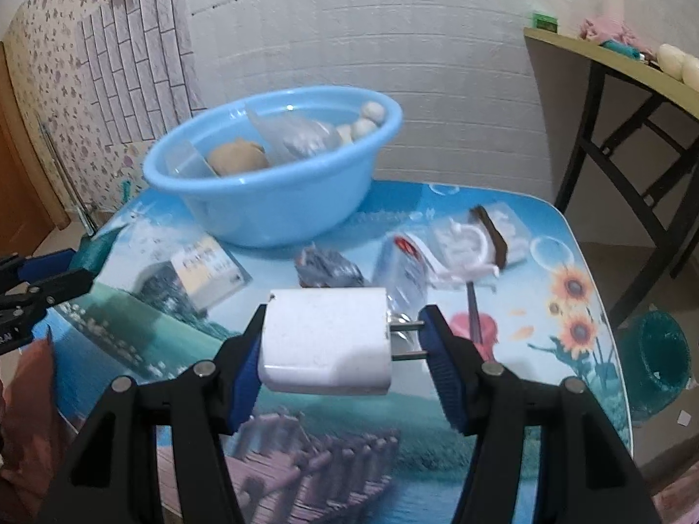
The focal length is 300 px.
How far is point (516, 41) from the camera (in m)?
0.525
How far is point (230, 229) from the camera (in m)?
0.232
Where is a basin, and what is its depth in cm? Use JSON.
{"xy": [265, 206], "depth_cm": 20.7}
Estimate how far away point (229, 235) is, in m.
0.241
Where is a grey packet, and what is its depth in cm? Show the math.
Location: (328, 269)
Edges: (294, 265), (357, 265)
Apparent size = 357 - 294 = 63 px
Actual size ≈ 4.1 cm
Depth = focal length * actual size / apparent size = 300 * 4.1 / 63 = 19.5 cm
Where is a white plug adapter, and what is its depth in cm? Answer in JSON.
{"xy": [328, 341], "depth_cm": 9.4}
